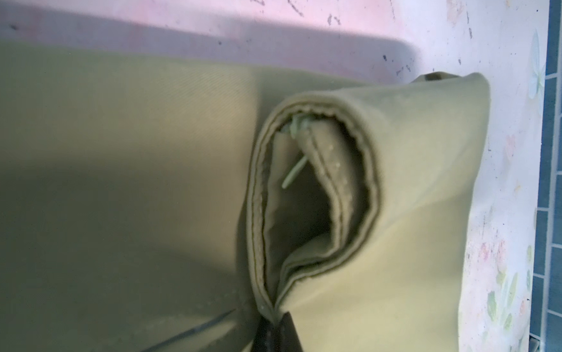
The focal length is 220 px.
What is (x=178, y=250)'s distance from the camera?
7.3cm

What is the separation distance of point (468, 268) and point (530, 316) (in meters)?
0.398

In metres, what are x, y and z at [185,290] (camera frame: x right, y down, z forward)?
(-0.034, 0.039, 0.075)

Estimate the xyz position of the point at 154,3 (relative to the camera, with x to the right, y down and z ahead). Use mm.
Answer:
(-40, -51, 70)

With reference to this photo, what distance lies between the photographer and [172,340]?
7.3 cm

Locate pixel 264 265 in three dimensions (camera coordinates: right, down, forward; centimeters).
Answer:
(-0.7, 3.5, 8.8)

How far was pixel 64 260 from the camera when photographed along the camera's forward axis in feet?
0.190

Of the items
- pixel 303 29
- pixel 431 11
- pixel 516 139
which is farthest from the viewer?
pixel 516 139

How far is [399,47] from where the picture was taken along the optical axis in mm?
140

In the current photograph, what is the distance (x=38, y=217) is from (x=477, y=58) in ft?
1.000

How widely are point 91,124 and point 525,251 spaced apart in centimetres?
53.0

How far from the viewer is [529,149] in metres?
0.315

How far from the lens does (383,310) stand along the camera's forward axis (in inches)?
4.73

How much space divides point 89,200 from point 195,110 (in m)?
0.039

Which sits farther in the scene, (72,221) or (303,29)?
(303,29)

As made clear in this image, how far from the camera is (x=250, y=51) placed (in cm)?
8.8

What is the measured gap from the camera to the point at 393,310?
0.408 ft

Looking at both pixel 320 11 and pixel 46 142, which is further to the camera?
pixel 320 11

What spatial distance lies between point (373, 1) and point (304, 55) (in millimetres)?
61

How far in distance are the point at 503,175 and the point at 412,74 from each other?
0.217 meters

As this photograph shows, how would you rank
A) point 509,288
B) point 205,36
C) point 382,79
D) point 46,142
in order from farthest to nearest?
point 509,288 → point 382,79 → point 205,36 → point 46,142

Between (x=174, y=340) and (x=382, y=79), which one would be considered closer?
(x=174, y=340)

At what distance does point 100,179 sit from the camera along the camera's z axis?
0.061 meters
